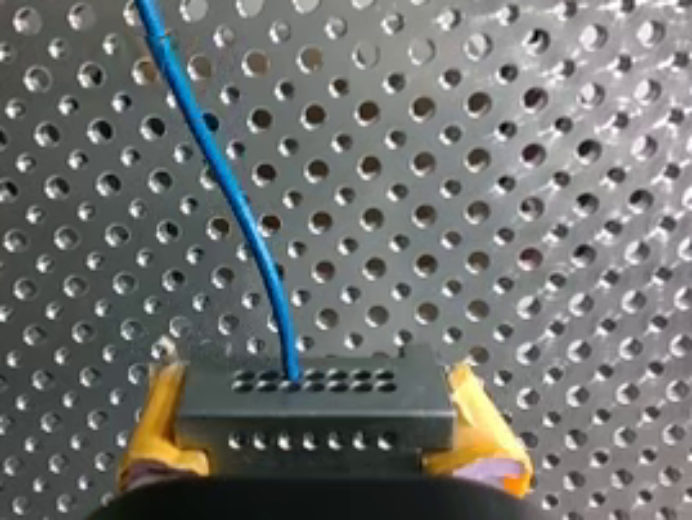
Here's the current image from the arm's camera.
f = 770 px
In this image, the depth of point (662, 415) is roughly 13 inches.
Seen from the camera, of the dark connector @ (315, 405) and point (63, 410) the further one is point (63, 410).
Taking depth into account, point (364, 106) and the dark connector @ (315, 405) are 8 inches apart.
